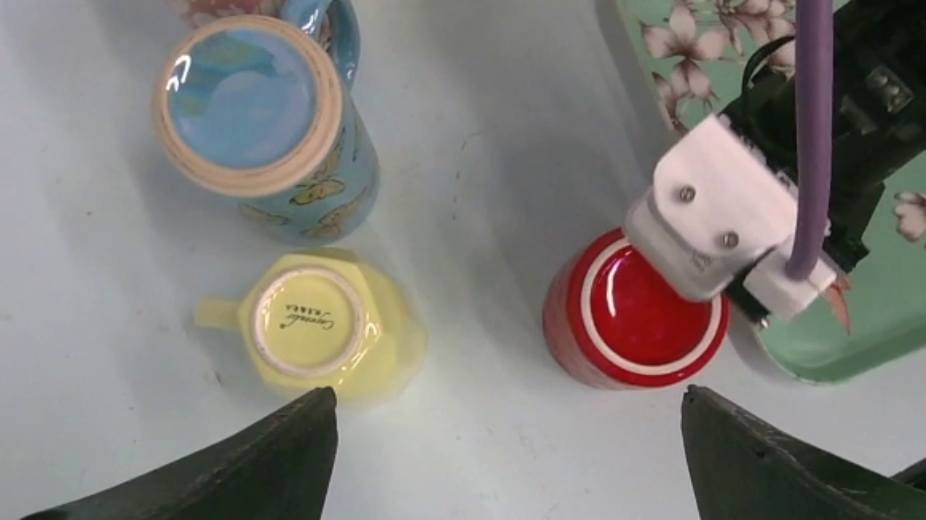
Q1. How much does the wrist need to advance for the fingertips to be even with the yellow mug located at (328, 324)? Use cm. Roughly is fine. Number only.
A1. 9

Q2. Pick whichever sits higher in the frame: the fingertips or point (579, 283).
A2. Point (579, 283)

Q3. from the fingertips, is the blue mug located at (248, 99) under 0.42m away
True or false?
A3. True

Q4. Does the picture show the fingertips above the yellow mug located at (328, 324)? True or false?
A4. False

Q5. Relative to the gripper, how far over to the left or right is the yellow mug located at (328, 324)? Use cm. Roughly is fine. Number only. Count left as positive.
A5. +8

